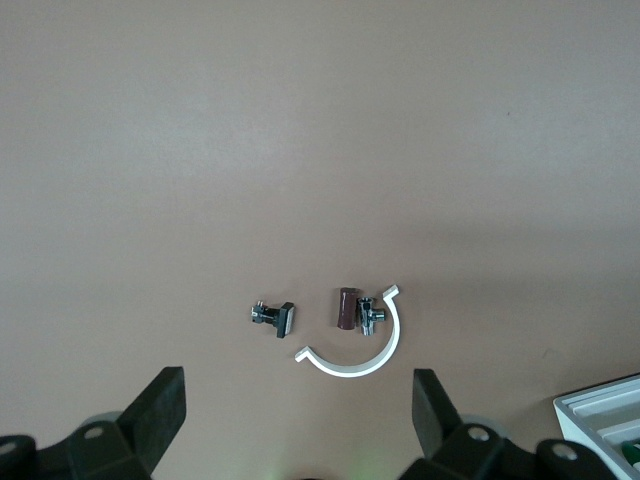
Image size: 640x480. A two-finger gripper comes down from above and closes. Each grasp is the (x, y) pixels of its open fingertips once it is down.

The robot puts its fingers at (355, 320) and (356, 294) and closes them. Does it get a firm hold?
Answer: No

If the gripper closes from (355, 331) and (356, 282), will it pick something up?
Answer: Yes

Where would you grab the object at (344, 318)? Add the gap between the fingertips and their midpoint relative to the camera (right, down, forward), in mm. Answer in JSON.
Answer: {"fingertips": [[348, 333], [365, 289]], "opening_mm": 78, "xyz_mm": [54, 107, 616]}

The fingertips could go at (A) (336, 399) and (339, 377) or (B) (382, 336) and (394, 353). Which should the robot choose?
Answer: B

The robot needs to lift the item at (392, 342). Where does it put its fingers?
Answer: [[372, 345], [386, 367]]

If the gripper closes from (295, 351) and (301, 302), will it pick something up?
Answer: No

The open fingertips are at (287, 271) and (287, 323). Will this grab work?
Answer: No

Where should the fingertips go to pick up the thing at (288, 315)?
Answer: [[248, 319], [298, 316]]

